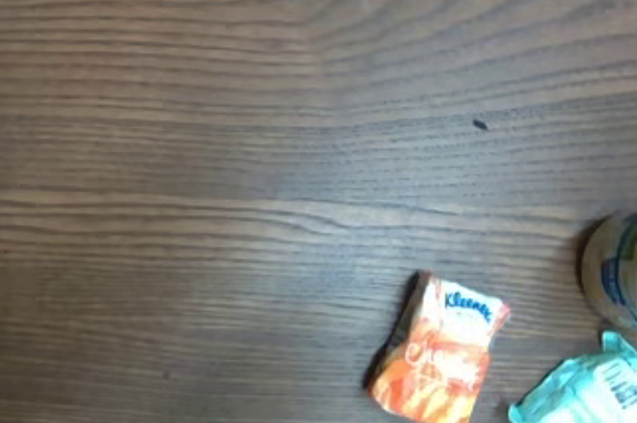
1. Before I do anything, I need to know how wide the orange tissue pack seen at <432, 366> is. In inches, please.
approximately 2.0 inches
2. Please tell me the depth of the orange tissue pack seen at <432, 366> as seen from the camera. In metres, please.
approximately 0.326 metres
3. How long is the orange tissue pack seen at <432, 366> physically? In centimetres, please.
approximately 7.2 centimetres
